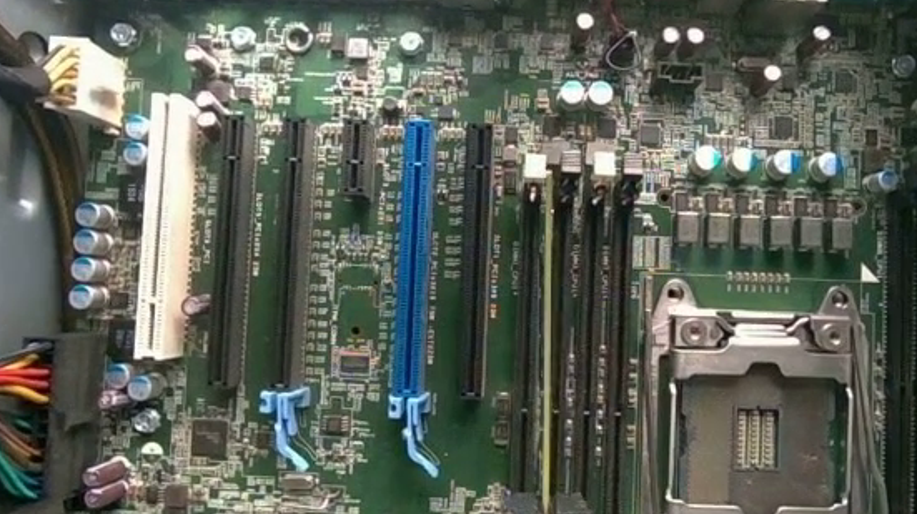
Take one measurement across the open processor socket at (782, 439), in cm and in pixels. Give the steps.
Actual size ≈ 7.7 cm
Edge pixels: (643, 433), (874, 443)
Size in pixels = √((874 - 643)² + (443 - 433)²) = 231 px
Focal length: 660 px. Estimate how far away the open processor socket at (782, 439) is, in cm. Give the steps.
Depth = focal length · actual size / size in pixels = 660 · 7.7 / 231 = 22.0 cm
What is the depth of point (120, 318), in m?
0.22
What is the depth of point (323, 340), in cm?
22.1
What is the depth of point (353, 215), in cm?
22.3
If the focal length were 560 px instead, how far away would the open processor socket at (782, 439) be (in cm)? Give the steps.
Depth = focal length · actual size / size in pixels = 560 · 7.7 / 231 = 18.7 cm
